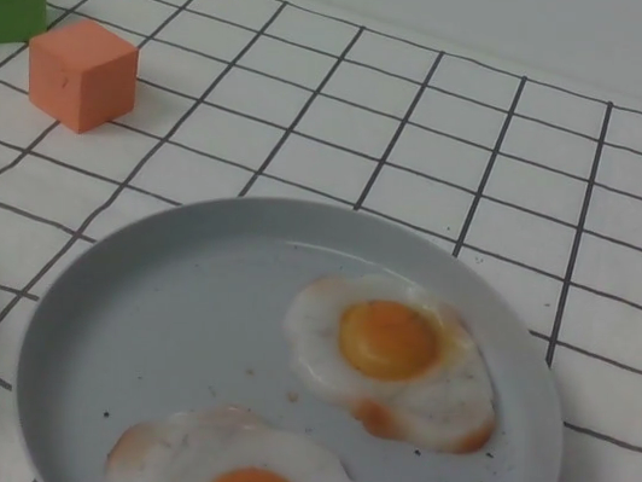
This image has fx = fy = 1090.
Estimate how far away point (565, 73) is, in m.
0.611
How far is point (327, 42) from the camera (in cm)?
61.2
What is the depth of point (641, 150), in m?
0.564
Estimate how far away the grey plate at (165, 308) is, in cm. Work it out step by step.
Real span ≈ 18.8 cm
Edge pixels: (18, 360), (544, 360)
Span in pixels = 544 - 18 = 526 px
Depth = focal length * real span / span in pixels = 1090 * 18.8 / 526 = 39.0 cm
